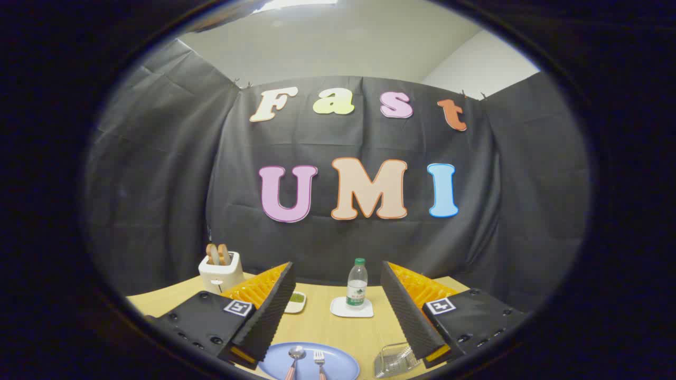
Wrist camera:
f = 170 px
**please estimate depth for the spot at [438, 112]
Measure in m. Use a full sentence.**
The spot at [438, 112] is at a depth of 0.671 m.

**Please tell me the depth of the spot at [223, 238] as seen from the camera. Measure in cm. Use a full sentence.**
Measured from the camera, the spot at [223, 238] is 72.3 cm away.

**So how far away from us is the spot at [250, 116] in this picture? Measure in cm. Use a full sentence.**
The spot at [250, 116] sits 74.9 cm from the camera.

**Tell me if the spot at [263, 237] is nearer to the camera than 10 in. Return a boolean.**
false

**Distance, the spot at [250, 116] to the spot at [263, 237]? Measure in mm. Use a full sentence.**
The distance separating the spot at [250, 116] and the spot at [263, 237] is roughly 729 mm.

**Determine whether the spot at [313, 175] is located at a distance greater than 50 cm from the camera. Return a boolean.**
true

